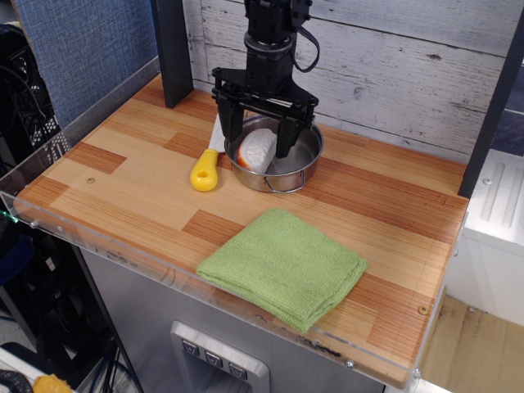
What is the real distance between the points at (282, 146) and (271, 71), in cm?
7.4
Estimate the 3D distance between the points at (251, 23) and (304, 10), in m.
0.044
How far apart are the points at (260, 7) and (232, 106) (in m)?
0.102
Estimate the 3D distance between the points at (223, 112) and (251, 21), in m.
0.097
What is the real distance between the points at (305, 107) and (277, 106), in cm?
2.5
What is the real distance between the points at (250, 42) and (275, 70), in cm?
3.1
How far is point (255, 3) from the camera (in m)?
0.386
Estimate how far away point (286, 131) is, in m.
0.449
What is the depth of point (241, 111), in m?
0.490
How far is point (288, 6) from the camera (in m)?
0.389
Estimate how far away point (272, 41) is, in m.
0.400
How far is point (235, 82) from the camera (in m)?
0.446
